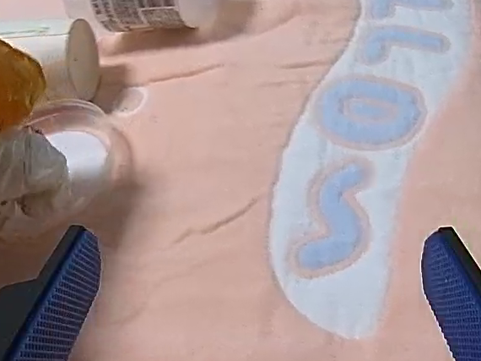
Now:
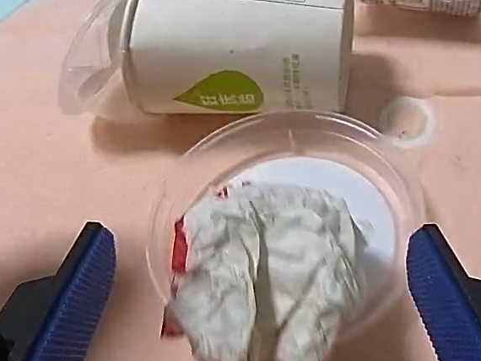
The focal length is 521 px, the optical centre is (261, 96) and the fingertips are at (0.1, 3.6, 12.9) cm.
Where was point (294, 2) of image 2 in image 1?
[41, 34]
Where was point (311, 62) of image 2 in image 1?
[52, 70]
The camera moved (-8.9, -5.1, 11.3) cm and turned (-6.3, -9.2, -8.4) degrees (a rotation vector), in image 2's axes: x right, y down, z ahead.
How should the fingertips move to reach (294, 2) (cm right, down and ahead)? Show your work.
In image 1: (41, 34)
Lens distortion: too large to triangulate
Depth by eye ≈ 19.3 cm
Right of the camera = (x - centre x) × depth / focal length = (294 - 261) × 19.3 / 521 = 1.2 cm
Down from the camera = (y - centre y) × depth / focal length = (2 - 96) × 19.3 / 521 = -3.5 cm
From the fingertips = (right, down, depth) - fingertips = (1.2, -3.5, 19.3) - (0.1, 3.6, 12.9) = (1.1, -7.1, 6.4) cm
Between the fingers? no
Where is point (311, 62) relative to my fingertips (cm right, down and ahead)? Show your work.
In image 1: (52, 70)
Lens distortion: too large to triangulate
Depth by eye ≈ 18.9 cm
Right of the camera = (x - centre x) × depth / focal length = (311 - 261) × 18.9 / 521 = 1.8 cm
Down from the camera = (y - centre y) × depth / focal length = (62 - 96) × 18.9 / 521 = -1.2 cm
From the fingertips = (right, down, depth) - fingertips = (1.8, -1.2, 18.9) - (0.1, 3.6, 12.9) = (1.7, -4.8, 6.0) cm
Between the fingers? no
